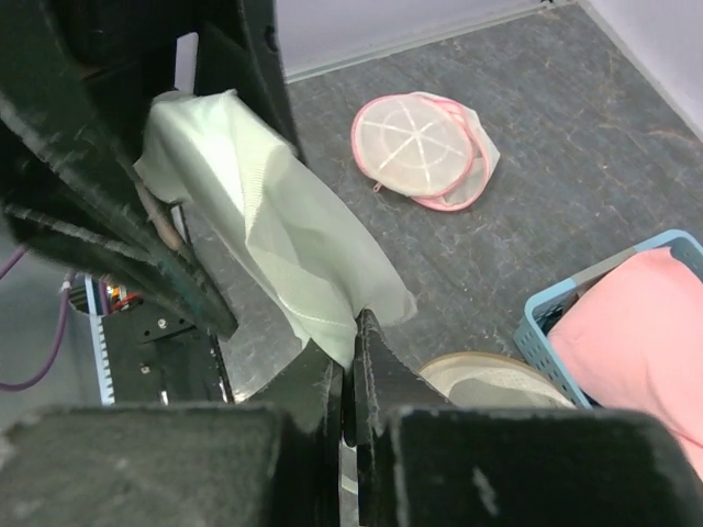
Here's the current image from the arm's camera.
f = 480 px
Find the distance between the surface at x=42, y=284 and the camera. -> About 0.571 m.
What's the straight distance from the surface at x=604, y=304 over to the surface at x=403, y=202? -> About 0.266 m.
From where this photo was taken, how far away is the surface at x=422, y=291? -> About 0.564 m.
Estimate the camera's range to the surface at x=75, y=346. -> About 0.538 m.
